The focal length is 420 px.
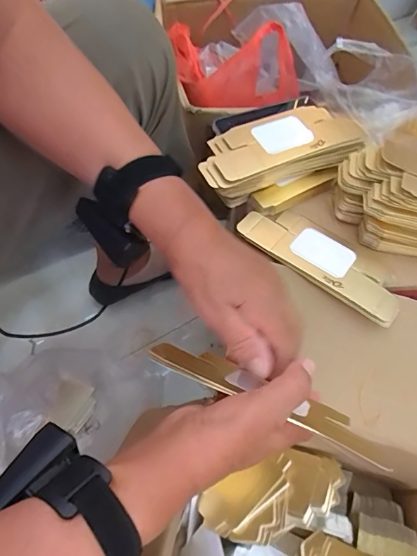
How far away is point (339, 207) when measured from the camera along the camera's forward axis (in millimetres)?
535

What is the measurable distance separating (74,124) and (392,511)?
2.161 feet

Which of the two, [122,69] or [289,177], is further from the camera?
[289,177]

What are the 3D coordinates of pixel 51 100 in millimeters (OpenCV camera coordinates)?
(-120, -135, 323)

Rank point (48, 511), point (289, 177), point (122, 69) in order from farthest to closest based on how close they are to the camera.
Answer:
point (289, 177), point (122, 69), point (48, 511)

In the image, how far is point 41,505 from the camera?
0.241 meters

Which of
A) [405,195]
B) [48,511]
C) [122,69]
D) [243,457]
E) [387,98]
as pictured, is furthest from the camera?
[387,98]

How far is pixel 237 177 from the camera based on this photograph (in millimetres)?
495

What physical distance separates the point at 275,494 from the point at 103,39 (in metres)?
0.558

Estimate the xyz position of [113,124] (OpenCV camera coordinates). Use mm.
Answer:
(-76, -123, 337)

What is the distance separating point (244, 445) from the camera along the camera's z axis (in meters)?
0.283

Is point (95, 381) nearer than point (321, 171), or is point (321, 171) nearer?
point (321, 171)

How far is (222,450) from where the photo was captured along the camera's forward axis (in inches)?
10.94

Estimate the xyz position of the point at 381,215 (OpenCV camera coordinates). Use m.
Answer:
(0.201, -0.073, 0.493)

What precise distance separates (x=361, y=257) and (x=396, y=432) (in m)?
0.210

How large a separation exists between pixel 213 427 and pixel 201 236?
140 mm

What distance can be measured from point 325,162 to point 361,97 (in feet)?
0.563

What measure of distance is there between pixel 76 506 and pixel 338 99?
0.600 metres

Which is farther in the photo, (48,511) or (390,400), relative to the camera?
(390,400)

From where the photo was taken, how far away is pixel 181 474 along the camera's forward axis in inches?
10.48

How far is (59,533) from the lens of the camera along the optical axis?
0.228m

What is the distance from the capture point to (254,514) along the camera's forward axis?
53.3cm

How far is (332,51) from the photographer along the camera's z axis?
637 millimetres
